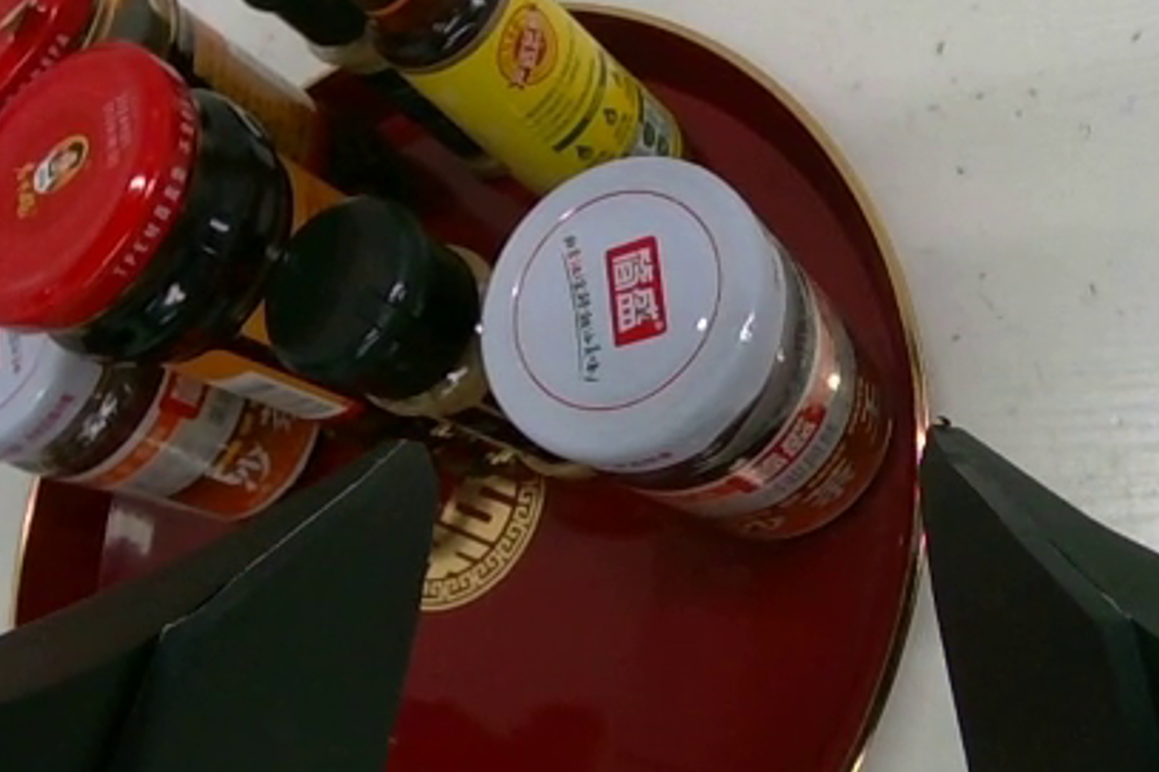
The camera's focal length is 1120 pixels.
Question: For this image, determine the depth of the small black-capped bottle at pixel (x=374, y=306).
[A] 0.362 meters
[B] 0.225 meters
Answer: [B] 0.225 meters

Question: The white-lidded jar at pixel (x=664, y=348): how wide?
[A] 0.035 meters
[B] 0.057 meters
Answer: [B] 0.057 meters

Question: I'd like the distance from the camera to the red-capped jar at pixel (x=126, y=212).
[A] 0.968 meters
[B] 0.361 meters
[C] 0.221 meters
[D] 0.592 meters
Answer: [C] 0.221 meters

